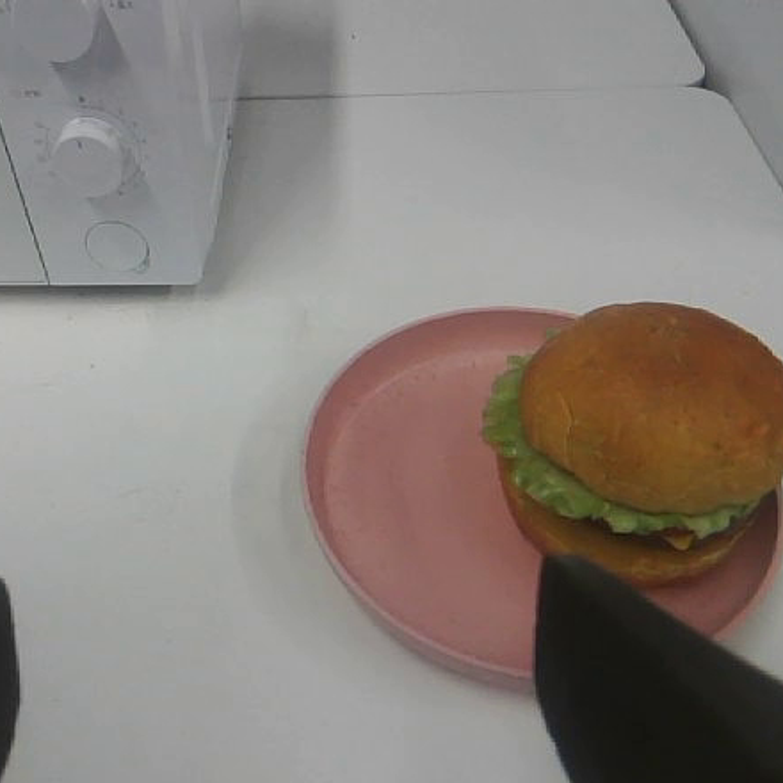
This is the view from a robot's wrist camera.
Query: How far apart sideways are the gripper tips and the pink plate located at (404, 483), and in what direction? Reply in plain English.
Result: That's 7.0 centimetres to the right.
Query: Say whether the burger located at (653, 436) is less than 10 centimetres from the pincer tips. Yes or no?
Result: No.
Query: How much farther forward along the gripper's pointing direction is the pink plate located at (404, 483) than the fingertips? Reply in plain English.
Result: Something like 28.9 centimetres.
